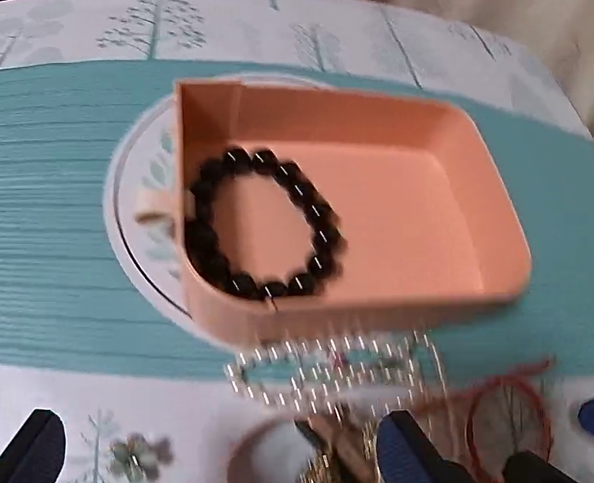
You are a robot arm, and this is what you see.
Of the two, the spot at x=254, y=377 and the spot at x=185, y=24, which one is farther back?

spot at x=185, y=24

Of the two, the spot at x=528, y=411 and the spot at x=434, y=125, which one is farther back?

spot at x=434, y=125

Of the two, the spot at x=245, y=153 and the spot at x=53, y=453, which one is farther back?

spot at x=245, y=153

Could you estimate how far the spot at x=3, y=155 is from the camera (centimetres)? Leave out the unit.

23.5

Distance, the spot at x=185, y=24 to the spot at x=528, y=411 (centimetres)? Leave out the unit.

37.1

